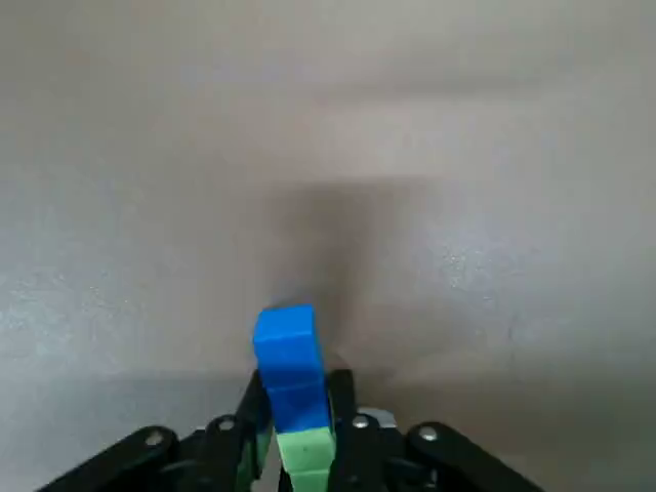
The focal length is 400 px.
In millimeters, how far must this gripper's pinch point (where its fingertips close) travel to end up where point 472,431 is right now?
70

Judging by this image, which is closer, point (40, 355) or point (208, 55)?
point (208, 55)

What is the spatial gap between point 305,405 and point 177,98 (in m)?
0.10

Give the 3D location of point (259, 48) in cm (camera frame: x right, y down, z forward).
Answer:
(-2.1, -5.9, 11.7)

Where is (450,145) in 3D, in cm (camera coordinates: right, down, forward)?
(3.9, -3.3, 12.7)

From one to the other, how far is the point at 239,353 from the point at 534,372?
114 mm

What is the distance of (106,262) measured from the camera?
135 millimetres

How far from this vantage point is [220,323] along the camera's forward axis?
14.3 centimetres

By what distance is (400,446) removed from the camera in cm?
10.4

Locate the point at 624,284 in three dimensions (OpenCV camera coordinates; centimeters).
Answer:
(10.8, 1.3, 14.4)

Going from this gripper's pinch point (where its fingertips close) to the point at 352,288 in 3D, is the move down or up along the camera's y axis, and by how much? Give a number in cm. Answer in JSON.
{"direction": "up", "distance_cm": 4.0}

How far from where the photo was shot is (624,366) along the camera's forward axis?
0.15 meters

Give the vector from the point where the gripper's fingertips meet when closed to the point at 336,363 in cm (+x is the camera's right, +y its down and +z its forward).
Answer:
(1.1, -1.1, -0.6)

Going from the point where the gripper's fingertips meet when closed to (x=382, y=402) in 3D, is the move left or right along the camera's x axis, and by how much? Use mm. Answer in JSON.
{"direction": "right", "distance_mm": 30}

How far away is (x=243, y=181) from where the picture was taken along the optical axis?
0.422ft

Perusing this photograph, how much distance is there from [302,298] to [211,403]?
0.188ft

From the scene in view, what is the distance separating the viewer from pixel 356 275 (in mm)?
139

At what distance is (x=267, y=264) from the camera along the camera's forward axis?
0.451ft

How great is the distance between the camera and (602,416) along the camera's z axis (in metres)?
0.16

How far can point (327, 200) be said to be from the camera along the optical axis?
131mm

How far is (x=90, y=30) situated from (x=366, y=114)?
0.08m

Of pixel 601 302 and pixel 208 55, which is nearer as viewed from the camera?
pixel 208 55

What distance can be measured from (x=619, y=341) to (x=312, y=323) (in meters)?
0.12

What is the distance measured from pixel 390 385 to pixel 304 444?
41 mm
